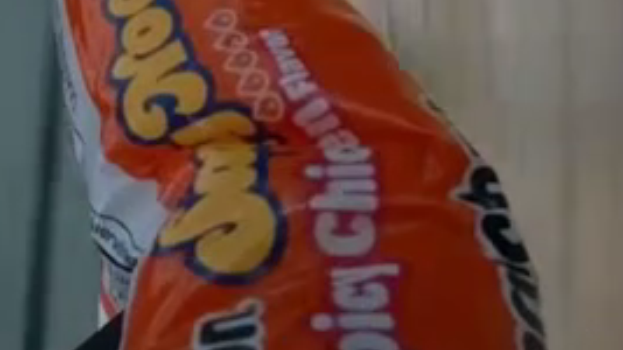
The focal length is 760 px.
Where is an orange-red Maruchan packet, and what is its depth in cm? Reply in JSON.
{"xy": [283, 241], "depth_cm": 7.0}
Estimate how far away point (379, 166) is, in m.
0.074
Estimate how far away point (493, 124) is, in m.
0.362
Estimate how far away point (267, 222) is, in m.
0.072
